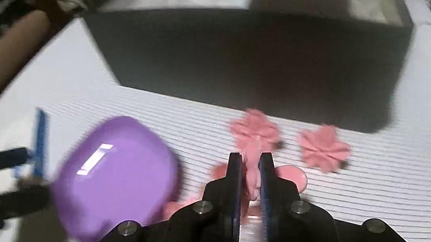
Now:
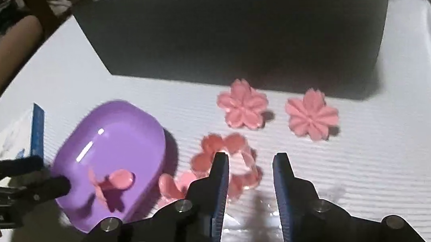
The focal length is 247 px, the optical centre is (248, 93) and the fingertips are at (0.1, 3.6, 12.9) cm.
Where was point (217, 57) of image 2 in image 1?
[230, 81]
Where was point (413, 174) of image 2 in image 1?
[416, 207]
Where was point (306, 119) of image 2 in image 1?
[318, 152]
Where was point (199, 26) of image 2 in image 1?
[212, 49]
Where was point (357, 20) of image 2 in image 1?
[375, 54]
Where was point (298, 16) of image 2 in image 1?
[317, 49]
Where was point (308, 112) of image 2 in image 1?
[320, 146]
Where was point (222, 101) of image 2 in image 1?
[234, 128]
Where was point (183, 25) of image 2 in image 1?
[196, 46]
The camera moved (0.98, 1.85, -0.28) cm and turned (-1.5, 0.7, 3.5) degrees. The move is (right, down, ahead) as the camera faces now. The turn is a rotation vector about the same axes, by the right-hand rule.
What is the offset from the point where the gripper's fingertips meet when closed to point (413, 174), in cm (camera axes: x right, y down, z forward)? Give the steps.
Same point in image 1: (416, 207)
Lens distortion: too large to triangulate
Depth by eye ≈ 15.7 cm
Right of the camera ≈ 13.1 cm
Down from the camera ≈ 6.5 cm
Offset = (right, down, depth) − fingertips = (13.1, 6.5, 15.7) − (0.1, 3.6, 12.9) = (13.0, 2.9, 2.8) cm
Between the fingers? no
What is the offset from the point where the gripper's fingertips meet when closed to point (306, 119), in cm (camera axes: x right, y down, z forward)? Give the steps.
Same point in image 1: (318, 152)
Lens distortion: too large to triangulate
Depth by eye ≈ 19.4 cm
Right of the camera ≈ 4.7 cm
Down from the camera ≈ 2.0 cm
Offset = (right, down, depth) − fingertips = (4.7, 2.0, 19.4) − (0.1, 3.6, 12.9) = (4.6, -1.6, 6.5) cm
Between the fingers? no
